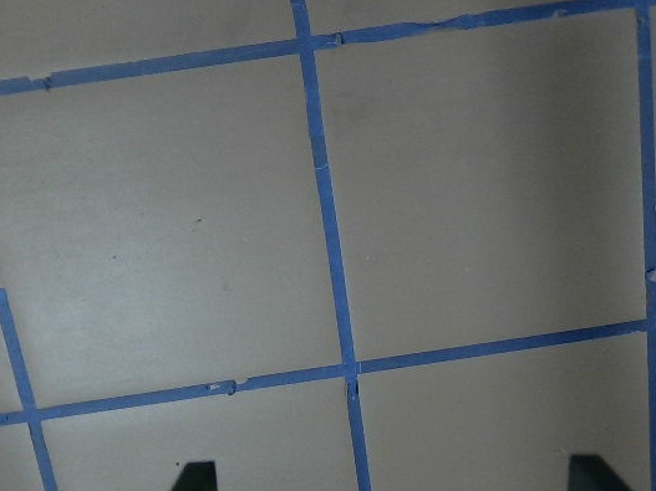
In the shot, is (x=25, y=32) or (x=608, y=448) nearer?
(x=25, y=32)

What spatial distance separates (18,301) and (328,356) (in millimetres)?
234

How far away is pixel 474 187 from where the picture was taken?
1.392ft

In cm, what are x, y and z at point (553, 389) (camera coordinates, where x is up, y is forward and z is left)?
(-11.5, 45.3, -17.9)

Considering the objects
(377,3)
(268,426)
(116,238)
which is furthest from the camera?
(268,426)

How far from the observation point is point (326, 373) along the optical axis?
0.45 m

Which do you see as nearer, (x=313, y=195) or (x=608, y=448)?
(x=313, y=195)

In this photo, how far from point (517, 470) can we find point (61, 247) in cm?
39.6

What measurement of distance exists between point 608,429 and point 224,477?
0.31 metres

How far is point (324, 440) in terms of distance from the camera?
458 mm

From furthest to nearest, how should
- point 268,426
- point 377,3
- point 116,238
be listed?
point 268,426 → point 116,238 → point 377,3

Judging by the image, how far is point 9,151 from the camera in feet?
1.36

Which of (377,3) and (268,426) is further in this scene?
(268,426)

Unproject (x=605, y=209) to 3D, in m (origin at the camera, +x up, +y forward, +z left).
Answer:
(0.027, 0.428, -0.208)

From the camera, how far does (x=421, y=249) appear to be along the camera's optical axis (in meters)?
0.43

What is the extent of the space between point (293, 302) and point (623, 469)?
307mm

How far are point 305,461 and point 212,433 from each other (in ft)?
0.26

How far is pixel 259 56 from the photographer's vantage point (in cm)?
40.6

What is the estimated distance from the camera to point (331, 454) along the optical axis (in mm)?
460

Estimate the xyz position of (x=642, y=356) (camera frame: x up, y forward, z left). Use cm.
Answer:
(-8.8, 44.9, -25.0)

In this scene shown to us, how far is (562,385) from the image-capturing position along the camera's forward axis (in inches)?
17.81

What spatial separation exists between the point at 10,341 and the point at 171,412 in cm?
13.0

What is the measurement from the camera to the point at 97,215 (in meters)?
0.42
